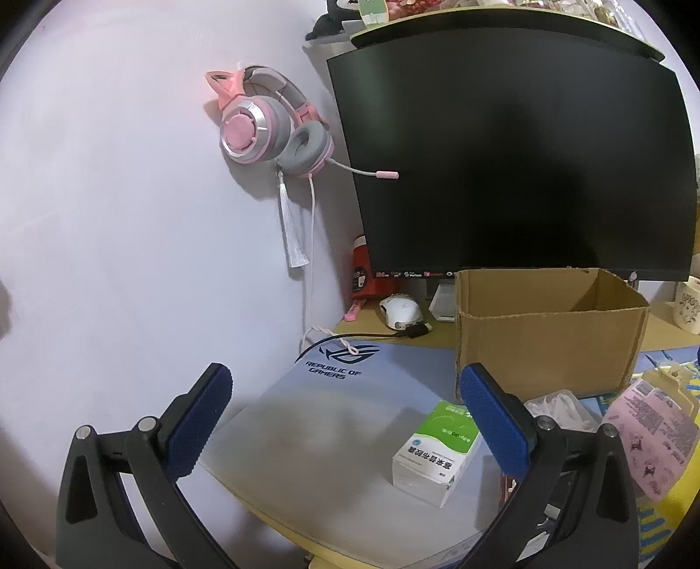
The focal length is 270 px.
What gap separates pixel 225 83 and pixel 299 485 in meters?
0.461

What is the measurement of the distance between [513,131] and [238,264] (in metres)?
0.404

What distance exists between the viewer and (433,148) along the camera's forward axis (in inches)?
12.02

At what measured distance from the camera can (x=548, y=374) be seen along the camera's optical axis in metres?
0.192

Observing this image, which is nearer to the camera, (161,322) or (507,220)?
(161,322)

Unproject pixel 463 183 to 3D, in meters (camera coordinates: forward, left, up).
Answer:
(0.310, -0.153, 0.136)

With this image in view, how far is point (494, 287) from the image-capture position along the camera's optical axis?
32.9 centimetres

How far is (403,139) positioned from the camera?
316 mm

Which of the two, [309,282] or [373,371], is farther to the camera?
[309,282]

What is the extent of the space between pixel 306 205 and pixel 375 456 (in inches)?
16.32

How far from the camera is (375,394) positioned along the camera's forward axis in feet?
0.989

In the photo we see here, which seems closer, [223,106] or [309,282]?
[223,106]

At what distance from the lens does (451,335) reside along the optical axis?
1.281ft

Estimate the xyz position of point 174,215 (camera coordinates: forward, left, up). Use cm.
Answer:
(26.1, 20.0, 8.4)

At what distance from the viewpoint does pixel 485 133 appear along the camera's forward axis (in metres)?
0.266

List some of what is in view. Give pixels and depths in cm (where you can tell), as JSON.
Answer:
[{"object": "white mouse", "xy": [400, 311], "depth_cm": 44.2}, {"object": "open brown cardboard box", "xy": [547, 342], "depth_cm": 18.4}, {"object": "red tin", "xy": [365, 274]}]

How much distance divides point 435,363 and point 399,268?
15.3 cm

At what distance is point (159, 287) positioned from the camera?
24.8cm
